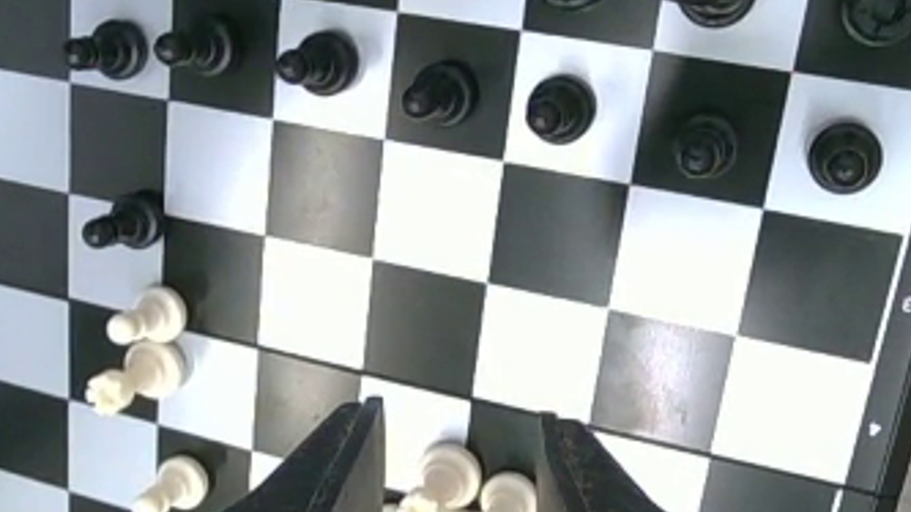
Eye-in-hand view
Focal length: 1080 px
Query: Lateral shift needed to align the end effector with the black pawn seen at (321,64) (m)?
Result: left: 0.035 meters
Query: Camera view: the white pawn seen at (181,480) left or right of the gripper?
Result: left
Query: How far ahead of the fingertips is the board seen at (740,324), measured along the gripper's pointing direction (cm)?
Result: 8.0 centimeters
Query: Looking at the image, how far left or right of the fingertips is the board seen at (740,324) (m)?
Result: right: 0.066 meters
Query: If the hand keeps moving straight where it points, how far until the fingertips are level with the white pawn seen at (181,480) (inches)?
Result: 3.1 inches
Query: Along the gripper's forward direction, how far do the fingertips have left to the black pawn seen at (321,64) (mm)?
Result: 130 millimeters
